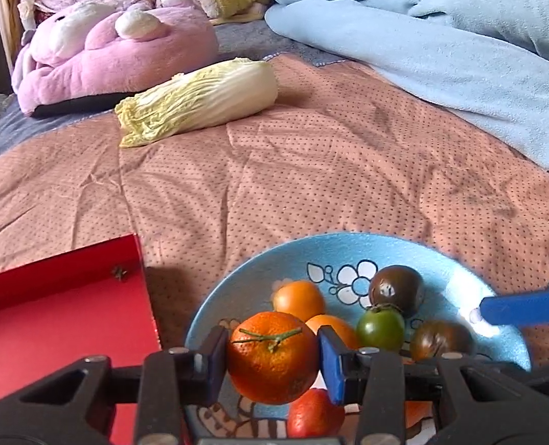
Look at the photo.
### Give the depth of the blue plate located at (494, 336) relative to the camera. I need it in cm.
20.6 centimetres

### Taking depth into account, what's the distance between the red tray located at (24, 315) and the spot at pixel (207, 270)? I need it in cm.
15.4 centimetres

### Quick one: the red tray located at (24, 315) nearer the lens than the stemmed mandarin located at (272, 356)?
Nope

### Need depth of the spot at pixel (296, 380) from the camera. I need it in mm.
130 millimetres

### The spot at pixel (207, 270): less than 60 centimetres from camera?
Yep

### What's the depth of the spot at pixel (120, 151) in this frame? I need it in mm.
434 millimetres

